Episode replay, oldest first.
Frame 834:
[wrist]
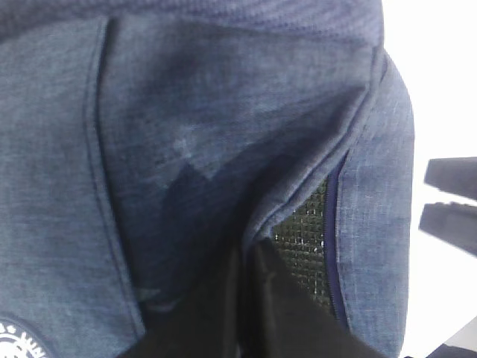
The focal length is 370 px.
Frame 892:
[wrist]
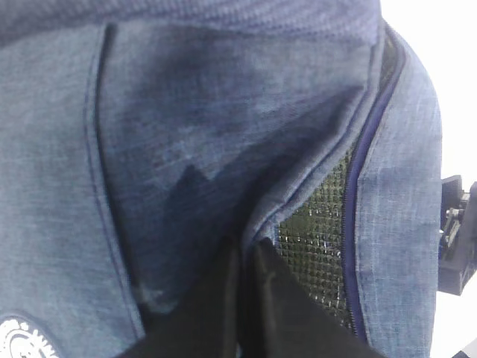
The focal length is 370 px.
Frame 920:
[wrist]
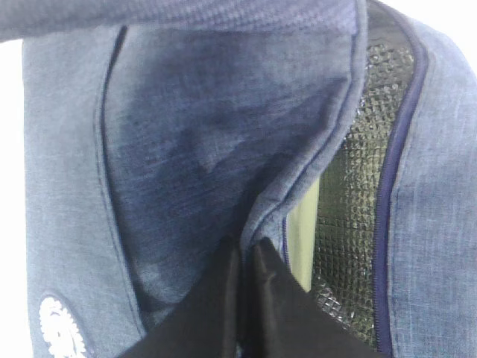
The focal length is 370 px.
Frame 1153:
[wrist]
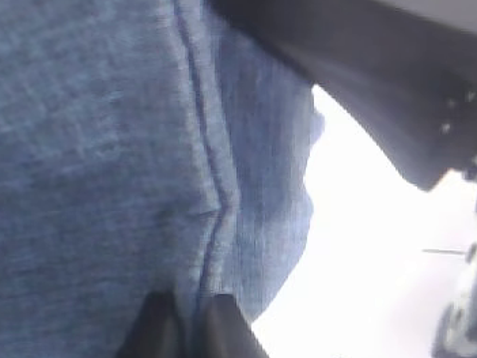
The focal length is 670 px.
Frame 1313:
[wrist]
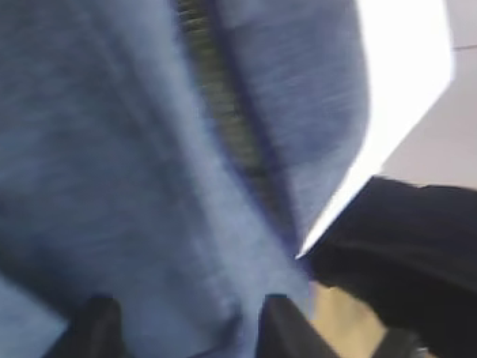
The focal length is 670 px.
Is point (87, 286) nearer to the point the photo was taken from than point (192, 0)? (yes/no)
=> yes
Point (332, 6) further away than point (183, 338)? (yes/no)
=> yes
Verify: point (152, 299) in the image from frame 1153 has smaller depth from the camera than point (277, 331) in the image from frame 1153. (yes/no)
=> yes
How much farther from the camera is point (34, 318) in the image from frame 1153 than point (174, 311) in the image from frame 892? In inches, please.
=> 1.8
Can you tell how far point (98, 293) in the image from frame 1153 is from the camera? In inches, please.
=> 4.8
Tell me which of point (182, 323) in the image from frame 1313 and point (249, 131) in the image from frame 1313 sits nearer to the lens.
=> point (182, 323) in the image from frame 1313
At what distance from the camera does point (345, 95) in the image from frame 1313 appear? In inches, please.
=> 6.8
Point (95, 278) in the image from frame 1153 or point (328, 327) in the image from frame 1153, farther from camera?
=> point (328, 327) in the image from frame 1153
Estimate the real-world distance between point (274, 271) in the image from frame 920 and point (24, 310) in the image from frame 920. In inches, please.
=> 7.1
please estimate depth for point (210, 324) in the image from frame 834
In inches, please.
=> 2.8
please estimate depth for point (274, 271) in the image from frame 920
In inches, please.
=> 3.7
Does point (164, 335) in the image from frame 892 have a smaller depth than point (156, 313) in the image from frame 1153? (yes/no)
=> yes
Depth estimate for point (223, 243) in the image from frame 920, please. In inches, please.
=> 4.3
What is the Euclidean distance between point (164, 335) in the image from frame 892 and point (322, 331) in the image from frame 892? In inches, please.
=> 1.2
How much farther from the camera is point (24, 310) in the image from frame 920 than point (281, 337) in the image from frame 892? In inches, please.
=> 5.5
